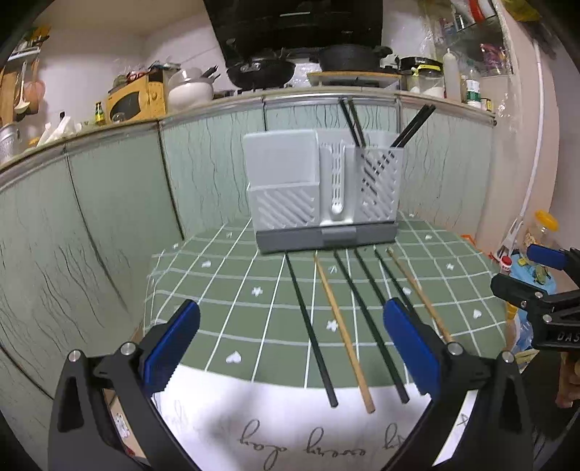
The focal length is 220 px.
1. How far do you reckon the pale grey utensil caddy at pixel (321,188) is from pixel (266,124)? (in cm) Number only.
49.3
2. Which is the closer of the two, pixel (278,299) or the pale grey utensil caddy at pixel (321,188)?
pixel (278,299)
3. Looking at this photo, is pixel (408,233) or pixel (341,392) farther from where the picture was taken?
pixel (408,233)
